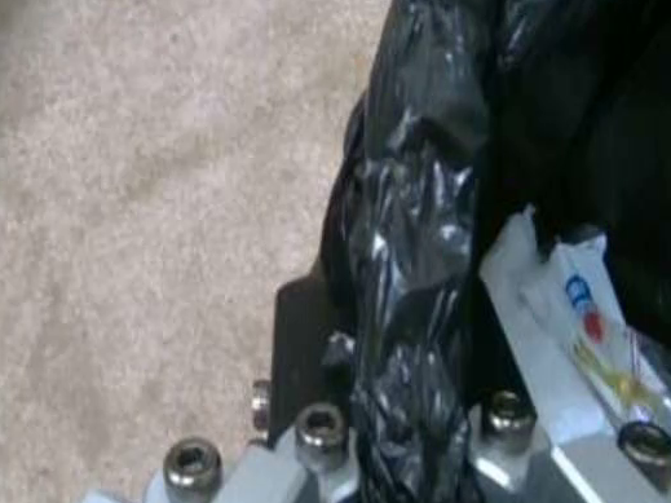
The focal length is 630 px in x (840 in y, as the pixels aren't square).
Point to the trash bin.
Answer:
(416, 232)

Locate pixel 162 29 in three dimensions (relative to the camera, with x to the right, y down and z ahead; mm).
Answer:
(-157, -150, 563)

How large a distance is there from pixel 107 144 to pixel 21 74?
0.12 meters

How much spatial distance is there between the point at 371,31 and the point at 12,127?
31.2 centimetres

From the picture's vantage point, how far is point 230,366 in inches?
15.90

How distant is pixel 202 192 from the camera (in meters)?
0.47

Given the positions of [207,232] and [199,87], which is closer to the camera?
[207,232]

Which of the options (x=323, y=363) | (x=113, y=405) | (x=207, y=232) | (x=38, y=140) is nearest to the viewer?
(x=323, y=363)

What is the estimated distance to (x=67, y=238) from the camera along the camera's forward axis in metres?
0.46

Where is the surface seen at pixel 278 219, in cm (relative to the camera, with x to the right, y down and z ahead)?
(-4.2, -1.7, 45.6)

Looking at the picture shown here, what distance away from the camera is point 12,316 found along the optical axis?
430 millimetres

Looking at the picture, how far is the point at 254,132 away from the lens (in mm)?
498

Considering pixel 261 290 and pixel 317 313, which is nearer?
pixel 317 313

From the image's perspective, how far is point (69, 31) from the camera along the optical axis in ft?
1.88

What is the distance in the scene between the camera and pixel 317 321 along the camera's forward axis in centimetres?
13.2

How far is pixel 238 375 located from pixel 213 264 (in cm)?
7.1

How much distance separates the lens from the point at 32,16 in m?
0.58

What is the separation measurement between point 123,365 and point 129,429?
0.122 feet
